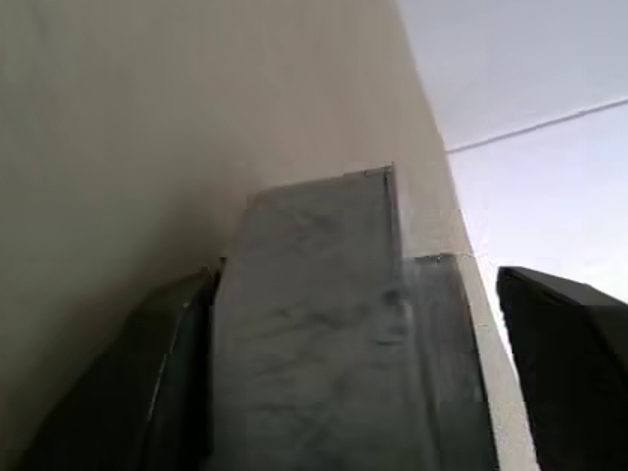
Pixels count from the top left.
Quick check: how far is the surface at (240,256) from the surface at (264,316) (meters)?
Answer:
Around 0.015 metres.
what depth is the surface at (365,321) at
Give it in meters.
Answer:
Around 0.081 metres.
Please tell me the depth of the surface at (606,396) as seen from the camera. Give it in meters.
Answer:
Around 0.070 metres.
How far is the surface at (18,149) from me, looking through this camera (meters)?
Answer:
Around 0.077 metres.
